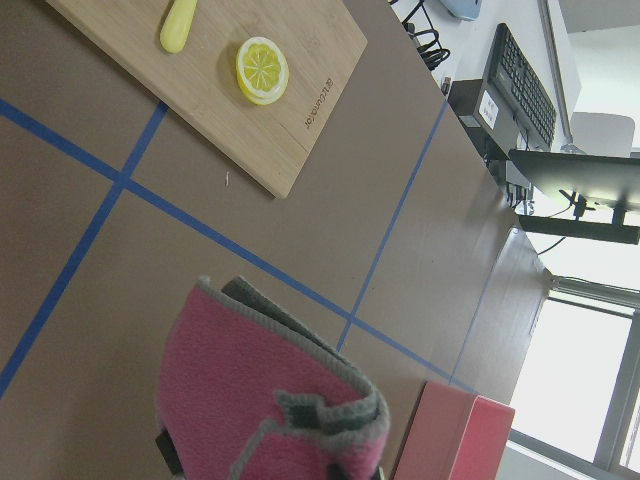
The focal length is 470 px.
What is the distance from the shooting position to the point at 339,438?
15.9 cm

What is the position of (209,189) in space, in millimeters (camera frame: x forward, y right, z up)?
(484, -115, 55)

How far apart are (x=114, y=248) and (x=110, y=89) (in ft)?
0.456

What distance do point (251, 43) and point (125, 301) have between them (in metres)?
0.275

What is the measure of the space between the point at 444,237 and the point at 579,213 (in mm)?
463

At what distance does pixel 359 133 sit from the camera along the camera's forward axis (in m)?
0.636

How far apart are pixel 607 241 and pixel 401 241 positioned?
569 mm

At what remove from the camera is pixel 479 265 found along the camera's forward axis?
974 millimetres

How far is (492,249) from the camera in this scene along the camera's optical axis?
1007mm

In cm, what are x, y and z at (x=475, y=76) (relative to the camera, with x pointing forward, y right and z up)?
(103.8, 34.6, 37.1)

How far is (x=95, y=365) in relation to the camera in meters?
0.427

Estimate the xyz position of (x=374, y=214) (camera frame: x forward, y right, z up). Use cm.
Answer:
(69.1, 8.0, 4.2)

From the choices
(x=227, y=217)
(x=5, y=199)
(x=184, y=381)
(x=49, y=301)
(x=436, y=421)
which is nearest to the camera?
(x=184, y=381)

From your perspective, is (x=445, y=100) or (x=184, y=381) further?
(x=445, y=100)

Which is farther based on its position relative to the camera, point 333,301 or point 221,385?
point 333,301

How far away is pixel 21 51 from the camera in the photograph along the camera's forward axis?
1.140 feet

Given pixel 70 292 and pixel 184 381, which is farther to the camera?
pixel 70 292

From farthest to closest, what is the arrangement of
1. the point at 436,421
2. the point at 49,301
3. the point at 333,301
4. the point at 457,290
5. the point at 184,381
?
1. the point at 457,290
2. the point at 436,421
3. the point at 333,301
4. the point at 49,301
5. the point at 184,381

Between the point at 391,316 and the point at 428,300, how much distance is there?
115 millimetres

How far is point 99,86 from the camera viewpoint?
0.392m

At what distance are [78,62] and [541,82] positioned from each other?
1221 mm

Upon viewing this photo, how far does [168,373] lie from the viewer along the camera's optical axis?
228 millimetres

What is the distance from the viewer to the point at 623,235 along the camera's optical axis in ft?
3.303
